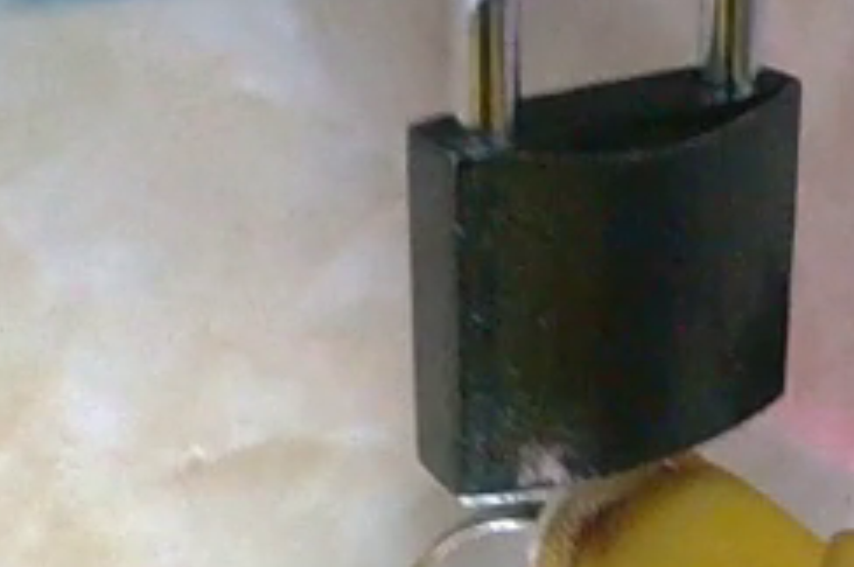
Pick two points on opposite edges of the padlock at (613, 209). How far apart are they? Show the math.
True span ≈ 3.1 cm
Endpoints: (410, 215), (791, 204)
Span in pixels = sqrt((791 - 410)^2 + (215 - 204)^2) = 381 px
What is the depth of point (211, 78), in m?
0.13
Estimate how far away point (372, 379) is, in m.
0.16
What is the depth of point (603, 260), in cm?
10.2
